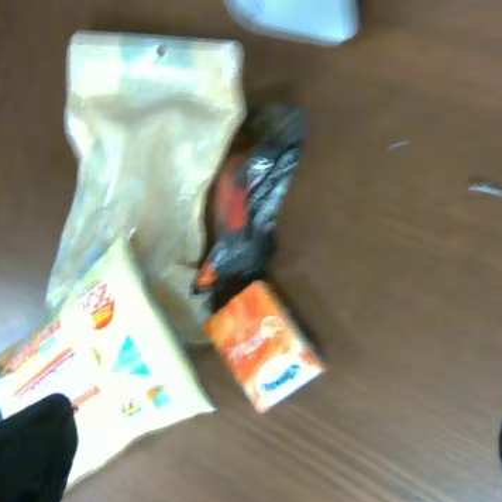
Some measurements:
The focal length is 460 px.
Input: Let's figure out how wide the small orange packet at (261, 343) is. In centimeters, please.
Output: 5 centimeters
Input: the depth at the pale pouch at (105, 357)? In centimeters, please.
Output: 32 centimeters
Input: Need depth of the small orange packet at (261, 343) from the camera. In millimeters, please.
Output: 310 millimeters
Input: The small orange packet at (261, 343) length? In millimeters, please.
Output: 74 millimeters
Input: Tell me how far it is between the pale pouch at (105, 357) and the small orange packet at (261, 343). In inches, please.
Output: 4 inches
